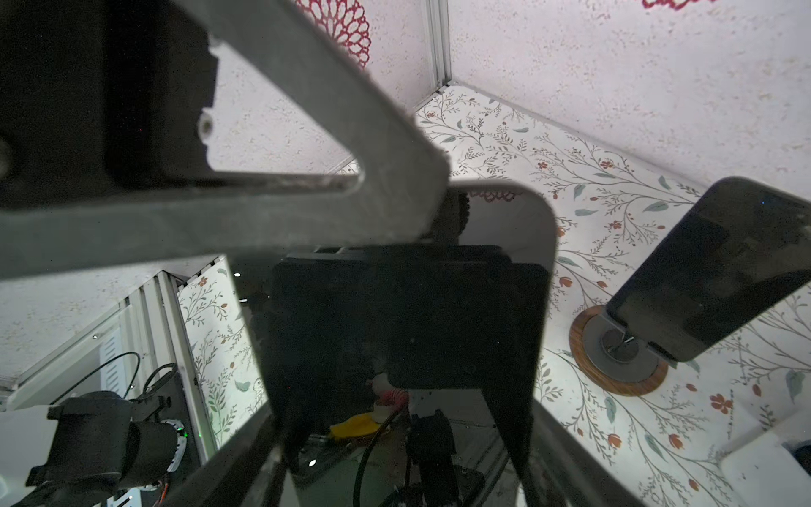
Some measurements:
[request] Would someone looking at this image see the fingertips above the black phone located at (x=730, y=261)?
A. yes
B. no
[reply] B. no
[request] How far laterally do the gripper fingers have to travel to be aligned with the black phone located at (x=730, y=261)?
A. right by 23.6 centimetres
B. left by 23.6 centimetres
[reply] A. right by 23.6 centimetres
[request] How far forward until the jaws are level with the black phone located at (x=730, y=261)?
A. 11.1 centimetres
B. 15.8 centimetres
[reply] A. 11.1 centimetres
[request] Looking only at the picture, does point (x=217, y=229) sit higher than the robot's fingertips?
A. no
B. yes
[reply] B. yes
